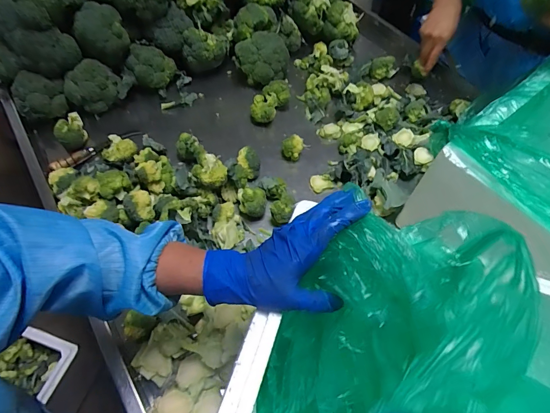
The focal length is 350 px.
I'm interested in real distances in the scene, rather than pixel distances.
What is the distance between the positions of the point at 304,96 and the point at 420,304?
0.749 metres

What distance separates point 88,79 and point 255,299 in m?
0.715

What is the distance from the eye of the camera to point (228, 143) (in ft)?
2.845

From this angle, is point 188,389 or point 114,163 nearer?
point 188,389

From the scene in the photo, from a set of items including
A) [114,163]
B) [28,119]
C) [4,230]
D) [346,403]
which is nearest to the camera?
[4,230]

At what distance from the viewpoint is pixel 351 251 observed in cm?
37.2

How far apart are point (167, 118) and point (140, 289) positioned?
65.0cm

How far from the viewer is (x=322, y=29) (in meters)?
1.057

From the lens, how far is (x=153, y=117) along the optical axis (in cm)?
90.0

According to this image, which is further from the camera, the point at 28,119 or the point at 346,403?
the point at 28,119

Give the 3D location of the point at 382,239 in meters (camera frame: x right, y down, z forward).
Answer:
(0.114, 0.035, 0.367)

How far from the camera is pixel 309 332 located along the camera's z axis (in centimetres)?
40.3

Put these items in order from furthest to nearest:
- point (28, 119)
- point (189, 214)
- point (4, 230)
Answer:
point (28, 119)
point (189, 214)
point (4, 230)

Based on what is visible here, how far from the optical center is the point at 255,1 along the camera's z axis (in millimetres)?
950

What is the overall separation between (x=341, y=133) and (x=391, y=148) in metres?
0.128

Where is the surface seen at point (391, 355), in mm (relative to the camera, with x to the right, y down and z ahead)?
(113, 145, 337)

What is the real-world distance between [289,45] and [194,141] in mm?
468

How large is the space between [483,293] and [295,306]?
0.617ft

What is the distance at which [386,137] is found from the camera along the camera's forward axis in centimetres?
86.5

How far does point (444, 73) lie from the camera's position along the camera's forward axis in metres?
1.022

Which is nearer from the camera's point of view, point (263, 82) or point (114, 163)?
point (114, 163)

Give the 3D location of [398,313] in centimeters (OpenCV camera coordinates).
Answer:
(12.0, 10.5, 33.9)

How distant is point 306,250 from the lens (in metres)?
0.359
